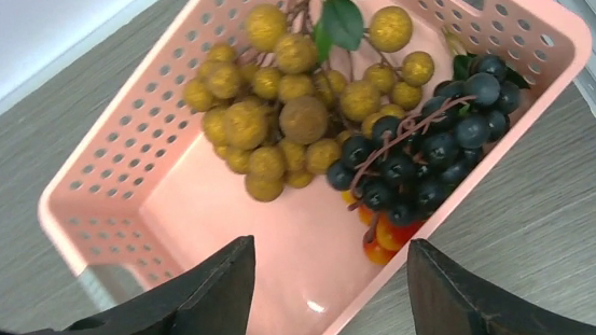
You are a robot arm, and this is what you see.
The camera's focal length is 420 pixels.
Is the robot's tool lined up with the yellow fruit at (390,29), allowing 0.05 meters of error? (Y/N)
Y
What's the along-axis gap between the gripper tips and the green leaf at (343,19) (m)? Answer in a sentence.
Moving straight along its axis, the tool tip reaches the level of the green leaf at (343,19) after 0.175 meters.
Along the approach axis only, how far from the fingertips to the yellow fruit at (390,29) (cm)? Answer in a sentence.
To be level with the yellow fruit at (390,29), the gripper must still advance 15.5 centimeters.
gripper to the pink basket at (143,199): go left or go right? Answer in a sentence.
To reach the pink basket at (143,199), the hand has to go left.
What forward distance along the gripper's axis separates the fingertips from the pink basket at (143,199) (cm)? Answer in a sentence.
The forward distance from the fingertips along the gripper's axis to the pink basket at (143,199) is 14.1 centimeters.
